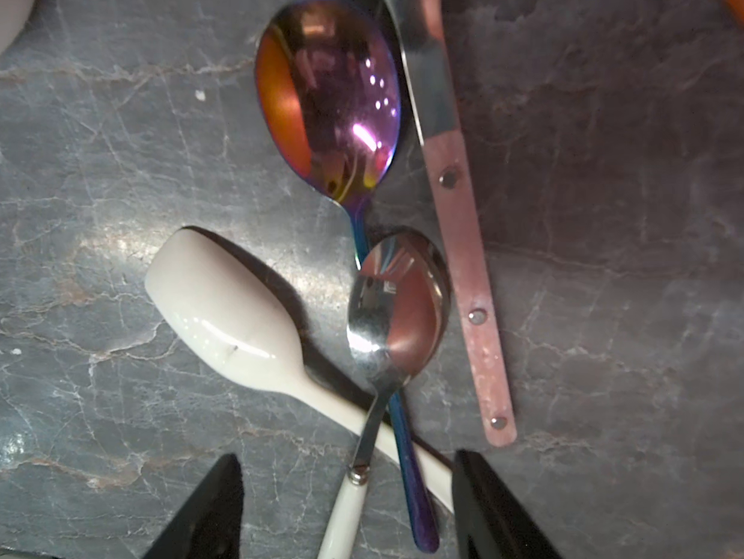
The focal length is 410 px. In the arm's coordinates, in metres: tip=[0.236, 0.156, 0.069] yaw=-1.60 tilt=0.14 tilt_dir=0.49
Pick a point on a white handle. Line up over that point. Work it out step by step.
White handle: pixel (396, 307)
Where the gripper would land: (360, 349)
Error right in the image ~ 0.012 m
Error up in the image ~ 0.016 m
Image right, in the arm's axes = (cos(yaw), sin(yaw)) = (cos(-1.60), sin(-1.60)) = (-0.029, -1.000)
Image up, in the arm's axes = (-sin(yaw), cos(yaw)) = (1.000, -0.029)
Move = error right * image right + error up * image up = 0.012 * (-0.029, -1.000) + 0.016 * (1.000, -0.029) = (0.016, -0.012) m
Target = tip + move = (0.236, 0.156) + (0.016, -0.012) = (0.252, 0.144) m
Length of the move = sqrt(0.016**2 + (-0.012)**2) = 0.02000 m
Lined up before the move (within 0.02 m)? 0.02000 >= 0.02, so no
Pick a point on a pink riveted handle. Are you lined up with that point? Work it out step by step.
Pink riveted handle: pixel (466, 244)
Where the gripper would land: (360, 349)
Error right in the image ~ 0.033 m
Error up in the image ~ 0.039 m
Image right, in the arm's axes = (cos(yaw), sin(yaw)) = (cos(-1.60), sin(-1.60)) = (-0.029, -1.000)
Image up, in the arm's axes = (-sin(yaw), cos(yaw)) = (1.000, -0.029)
Move = error right * image right + error up * image up = 0.033 * (-0.029, -1.000) + 0.039 * (1.000, -0.029) = (0.038, -0.034) m
Target = tip + move = (0.236, 0.156) + (0.038, -0.034) = (0.274, 0.122) m
Length of the move = sqrt(0.038**2 + (-0.034)**2) = 0.051 m
Lined up (within 0.02 m)? 0.051 >= 0.02, so no
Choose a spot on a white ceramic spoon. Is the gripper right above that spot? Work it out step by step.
White ceramic spoon: pixel (227, 319)
Where the gripper would land: (360, 349)
Error right in the image ~ -0.044 m
Error up in the image ~ 0.014 m
Image right, in the arm's axes = (cos(yaw), sin(yaw)) = (cos(-1.60), sin(-1.60)) = (-0.029, -1.000)
Image up, in the arm's axes = (-sin(yaw), cos(yaw)) = (1.000, -0.029)
Move = error right * image right + error up * image up = -0.044 * (-0.029, -1.000) + 0.014 * (1.000, -0.029) = (0.015, 0.044) m
Target = tip + move = (0.236, 0.156) + (0.015, 0.044) = (0.251, 0.200) m
Length of the move = sqrt(0.015**2 + 0.044**2) = 0.046 m
Lined up (within 0.02 m)? 0.046 >= 0.02, so no
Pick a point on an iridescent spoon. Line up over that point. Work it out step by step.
Iridescent spoon: pixel (328, 96)
Where the gripper would land: (360, 349)
Error right in the image ~ -0.009 m
Error up in the image ~ 0.080 m
Image right, in the arm's axes = (cos(yaw), sin(yaw)) = (cos(-1.60), sin(-1.60)) = (-0.029, -1.000)
Image up, in the arm's axes = (-sin(yaw), cos(yaw)) = (1.000, -0.029)
Move = error right * image right + error up * image up = -0.009 * (-0.029, -1.000) + 0.080 * (1.000, -0.029) = (0.080, 0.007) m
Target = tip + move = (0.236, 0.156) + (0.080, 0.007) = (0.316, 0.163) m
Length of the move = sqrt(0.080**2 + 0.007**2) = 0.080 m
Lined up before the move (within 0.02 m)? 0.080 >= 0.02, so no
